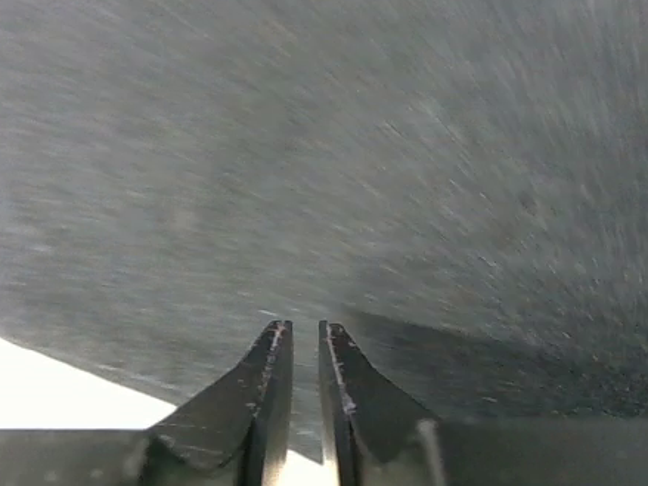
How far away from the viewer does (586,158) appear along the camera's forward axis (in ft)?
0.499

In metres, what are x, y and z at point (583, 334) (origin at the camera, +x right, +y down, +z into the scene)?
(0.067, 0.024, 0.152)

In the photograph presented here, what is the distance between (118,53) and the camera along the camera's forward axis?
229mm

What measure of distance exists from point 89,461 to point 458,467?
2.1 centimetres

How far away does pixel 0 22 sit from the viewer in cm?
26.4

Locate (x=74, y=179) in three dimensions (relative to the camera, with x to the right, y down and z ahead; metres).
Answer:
(-0.106, -0.027, 0.244)

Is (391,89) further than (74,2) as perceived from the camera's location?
No

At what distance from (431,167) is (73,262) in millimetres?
159

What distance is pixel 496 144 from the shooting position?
16.3 centimetres

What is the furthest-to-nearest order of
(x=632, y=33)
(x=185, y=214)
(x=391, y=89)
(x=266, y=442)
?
(x=185, y=214)
(x=391, y=89)
(x=632, y=33)
(x=266, y=442)

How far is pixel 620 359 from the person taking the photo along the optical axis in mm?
148

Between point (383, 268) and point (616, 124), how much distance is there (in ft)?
0.240

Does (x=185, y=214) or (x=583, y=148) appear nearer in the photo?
(x=583, y=148)

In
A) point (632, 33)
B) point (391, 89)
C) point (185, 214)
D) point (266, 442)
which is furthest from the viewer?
point (185, 214)

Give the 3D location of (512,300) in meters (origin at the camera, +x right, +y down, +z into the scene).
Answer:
(0.052, 0.016, 0.160)

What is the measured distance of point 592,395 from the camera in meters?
0.150

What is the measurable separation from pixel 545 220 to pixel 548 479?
13.5 cm

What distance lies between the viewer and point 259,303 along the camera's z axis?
19.7 cm

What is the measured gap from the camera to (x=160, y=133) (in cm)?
22.1

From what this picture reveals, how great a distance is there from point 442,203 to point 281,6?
0.085 metres

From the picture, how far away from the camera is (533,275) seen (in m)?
0.158

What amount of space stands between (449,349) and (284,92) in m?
0.098
